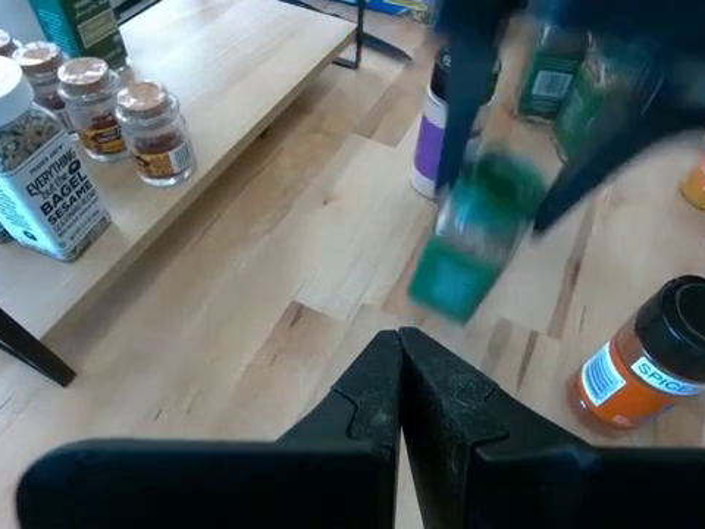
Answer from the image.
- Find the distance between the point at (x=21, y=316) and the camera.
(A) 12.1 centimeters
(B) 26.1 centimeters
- B
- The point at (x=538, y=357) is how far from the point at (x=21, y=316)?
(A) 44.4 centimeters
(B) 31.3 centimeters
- B
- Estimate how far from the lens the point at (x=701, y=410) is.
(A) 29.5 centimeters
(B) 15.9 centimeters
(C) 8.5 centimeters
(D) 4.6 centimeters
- A
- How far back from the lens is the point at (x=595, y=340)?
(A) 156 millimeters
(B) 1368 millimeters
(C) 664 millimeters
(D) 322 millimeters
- D
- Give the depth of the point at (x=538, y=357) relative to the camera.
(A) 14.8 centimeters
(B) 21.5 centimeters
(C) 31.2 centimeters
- C
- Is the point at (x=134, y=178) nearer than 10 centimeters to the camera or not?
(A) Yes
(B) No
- B
